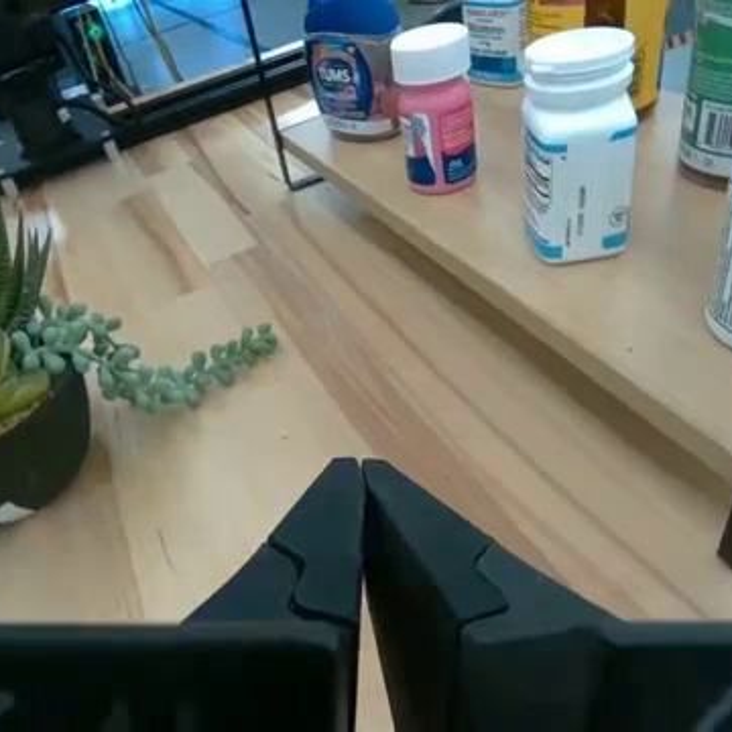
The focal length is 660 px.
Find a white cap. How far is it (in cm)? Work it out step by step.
Position in the image: (432, 49)
Edge pixels: (393, 60), (469, 47)
Size in the image = √((469 − 393)² + (60 − 47)²) = 77 px
Real size ≈ 3.8 cm
Distance = focal length × real size ÷ size in the image = 660 × 3.8 ÷ 77 = 32.6 cm
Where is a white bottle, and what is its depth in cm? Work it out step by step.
Position in the image: (580, 114)
Edge pixels: (526, 146), (635, 144)
Size in the image = √((635 − 526)² + (146 − 144)²) = 109 px
Real size ≈ 4.1 cm
Distance = focal length × real size ÷ size in the image = 660 × 4.1 ÷ 109 = 24.8 cm
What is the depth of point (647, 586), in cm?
22.0
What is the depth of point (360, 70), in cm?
40.6
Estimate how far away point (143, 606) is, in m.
0.256
